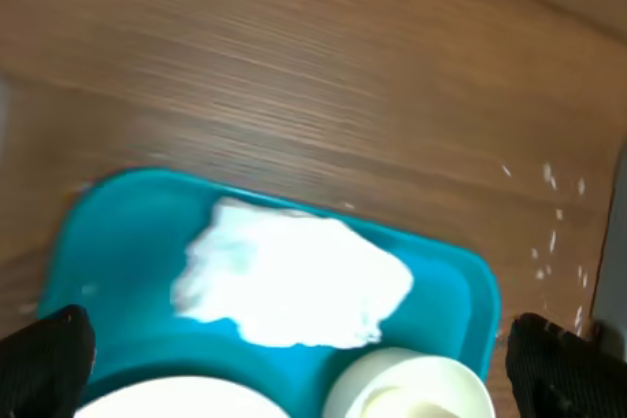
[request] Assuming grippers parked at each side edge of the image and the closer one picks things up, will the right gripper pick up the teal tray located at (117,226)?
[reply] no
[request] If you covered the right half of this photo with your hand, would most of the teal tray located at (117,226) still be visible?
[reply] yes
